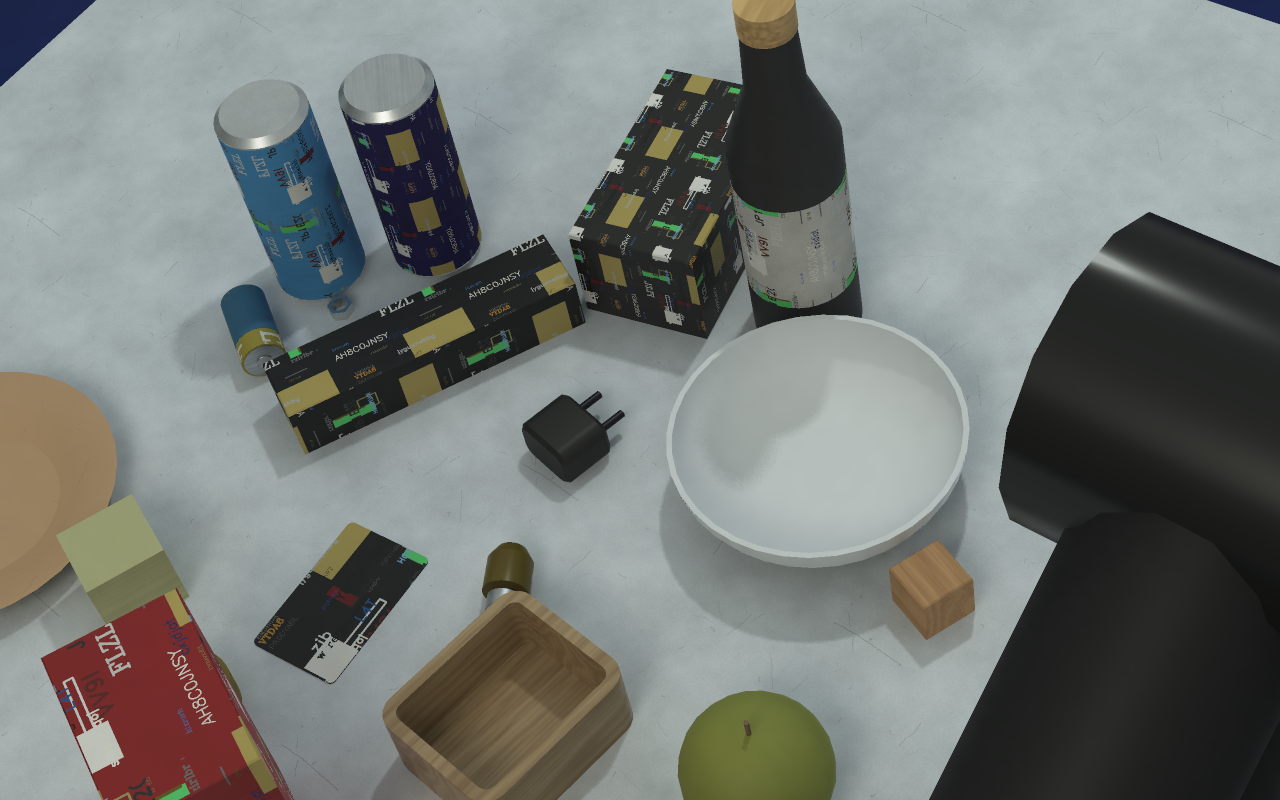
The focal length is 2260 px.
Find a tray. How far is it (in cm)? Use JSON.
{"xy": [509, 707], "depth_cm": 111.8}
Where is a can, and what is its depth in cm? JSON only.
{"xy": [411, 163], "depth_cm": 123.0}
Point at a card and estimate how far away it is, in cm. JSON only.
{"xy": [341, 602], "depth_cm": 117.5}
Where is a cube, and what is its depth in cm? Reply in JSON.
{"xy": [932, 589], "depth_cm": 109.2}
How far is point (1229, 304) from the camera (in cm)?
61.5
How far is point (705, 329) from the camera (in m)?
1.24
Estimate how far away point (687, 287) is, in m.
1.22
